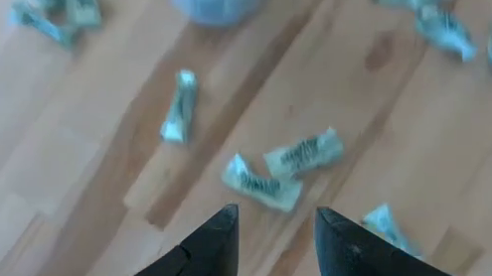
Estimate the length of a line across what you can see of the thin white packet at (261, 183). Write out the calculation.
True size ≈ 6.2 cm
Edge pixels: (226, 168), (298, 200)
Apparent size = √((298 - 226)² + (200 - 168)²) = 79 px
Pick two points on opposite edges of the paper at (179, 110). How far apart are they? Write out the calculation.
True size ≈ 6.0 cm
Edge pixels: (173, 141), (187, 71)
Apparent size = √((187 - 173)² + (141 - 71)²) = 71 px
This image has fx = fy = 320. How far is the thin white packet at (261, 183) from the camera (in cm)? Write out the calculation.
Distance from the camera = focal length · true size / apparent size = 320 · 6.2 / 79 = 25.1 cm
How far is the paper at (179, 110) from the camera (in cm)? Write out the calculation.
Distance from the camera = focal length · true size / apparent size = 320 · 6.0 / 71 = 27.0 cm
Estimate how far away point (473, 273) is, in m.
0.243
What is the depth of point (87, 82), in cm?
28.0
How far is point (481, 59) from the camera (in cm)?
25.9
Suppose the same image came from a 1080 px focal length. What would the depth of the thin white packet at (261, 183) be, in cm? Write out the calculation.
Distance from the camera = focal length · true size / apparent size = 1080 · 6.2 / 79 = 84.8 cm
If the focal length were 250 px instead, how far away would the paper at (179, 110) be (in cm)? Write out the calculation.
Distance from the camera = focal length · true size / apparent size = 250 · 6.0 / 71 = 21.1 cm
